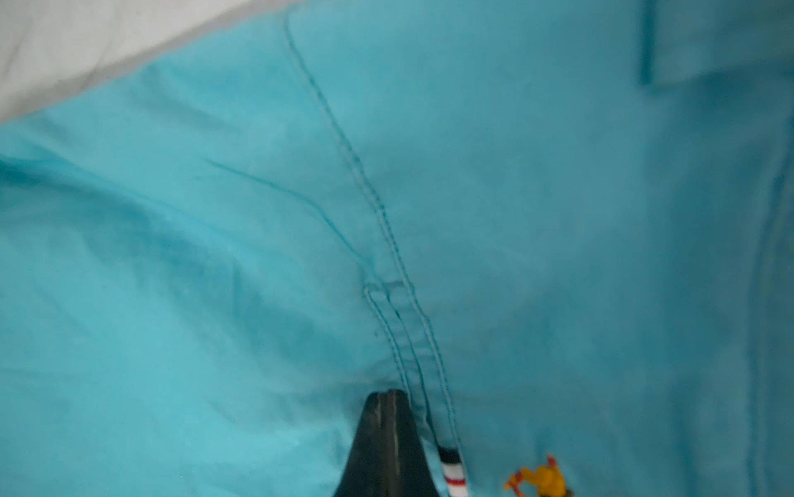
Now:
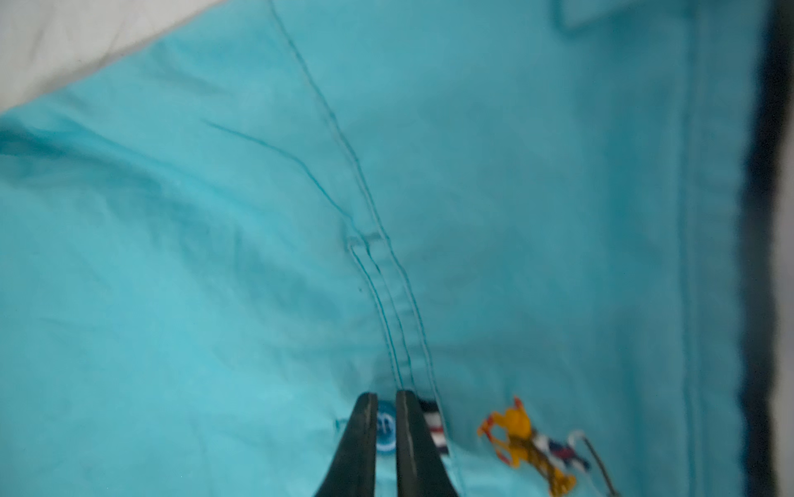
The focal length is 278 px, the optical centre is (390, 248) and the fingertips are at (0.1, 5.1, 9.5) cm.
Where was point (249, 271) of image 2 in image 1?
[249, 316]
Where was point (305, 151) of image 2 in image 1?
[322, 196]
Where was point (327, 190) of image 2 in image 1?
[345, 235]
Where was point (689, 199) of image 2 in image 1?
[766, 268]
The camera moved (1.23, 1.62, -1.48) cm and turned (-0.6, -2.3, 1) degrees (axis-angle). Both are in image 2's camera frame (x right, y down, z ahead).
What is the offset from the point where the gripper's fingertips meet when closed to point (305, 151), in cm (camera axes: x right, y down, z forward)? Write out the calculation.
Same point in image 1: (322, 196)
Lens distortion: small, but non-square pixels can throw off triangulation
Depth ≈ 10.2 cm
Right of the camera ≈ -3.1 cm
Down from the camera ≈ -3.3 cm
Offset = (right, down, depth) - fingertips = (-3.1, -3.3, 10.2) - (0.1, 5.1, 9.5) = (-3.2, -8.4, 0.7) cm
Between the fingers? no
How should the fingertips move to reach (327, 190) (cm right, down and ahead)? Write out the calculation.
Same point in image 1: (345, 235)
Lens distortion: small, but non-square pixels can throw off triangulation
Depth ≈ 10.2 cm
Right of the camera = (x - centre x) · depth / focal length = (327 - 390) · 10.2 / 278 = -2.3 cm
Down from the camera = (y - centre y) · depth / focal length = (190 - 248) · 10.2 / 278 = -2.1 cm
Offset = (right, down, depth) - fingertips = (-2.3, -2.1, 10.2) - (0.1, 5.1, 9.5) = (-2.4, -7.2, 0.7) cm
Between the fingers? no
